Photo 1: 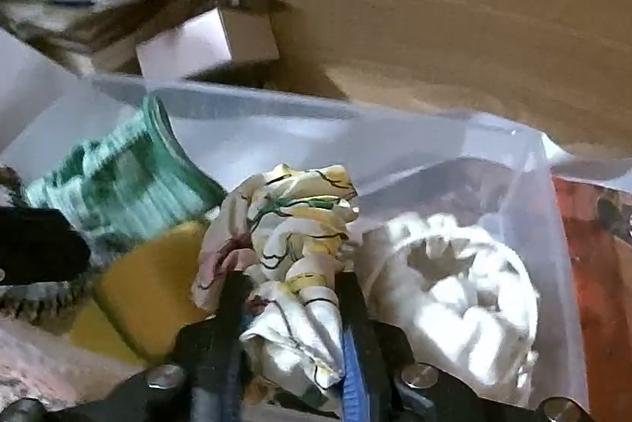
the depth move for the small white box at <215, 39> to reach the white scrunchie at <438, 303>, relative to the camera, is closer
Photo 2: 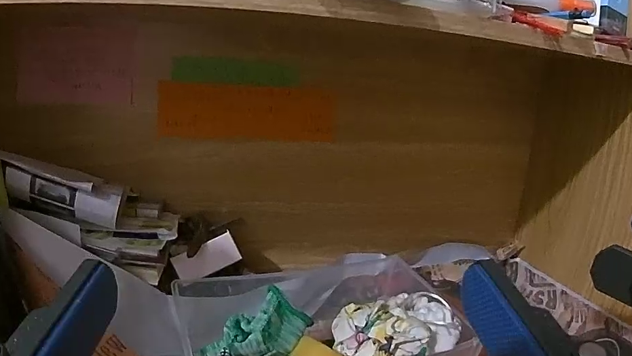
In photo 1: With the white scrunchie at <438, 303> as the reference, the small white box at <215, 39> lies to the left in the picture.
